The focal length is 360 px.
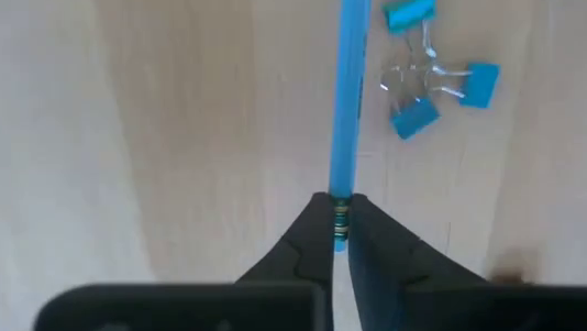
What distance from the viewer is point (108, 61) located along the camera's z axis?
4.76 inches

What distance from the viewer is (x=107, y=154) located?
134mm

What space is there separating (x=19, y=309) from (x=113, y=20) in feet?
0.43

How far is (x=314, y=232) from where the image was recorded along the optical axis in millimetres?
78

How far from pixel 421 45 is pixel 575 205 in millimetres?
99

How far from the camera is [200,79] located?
0.12 m

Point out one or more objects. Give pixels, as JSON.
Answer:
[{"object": "blue pencil", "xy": [350, 79]}]

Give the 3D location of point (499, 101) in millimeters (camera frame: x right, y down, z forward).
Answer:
(77, -24, 129)

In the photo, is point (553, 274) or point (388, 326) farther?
point (553, 274)

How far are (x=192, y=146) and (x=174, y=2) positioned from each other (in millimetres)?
49

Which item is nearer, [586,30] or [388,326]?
[388,326]

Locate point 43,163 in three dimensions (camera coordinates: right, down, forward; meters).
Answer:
(-0.092, -0.001, 0.135)

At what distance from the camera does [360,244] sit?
83mm

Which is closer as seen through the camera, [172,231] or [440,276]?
[440,276]

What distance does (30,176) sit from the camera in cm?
13.6

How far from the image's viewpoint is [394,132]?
133 mm

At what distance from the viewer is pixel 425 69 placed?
12.4 centimetres

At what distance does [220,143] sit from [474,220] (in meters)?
0.11
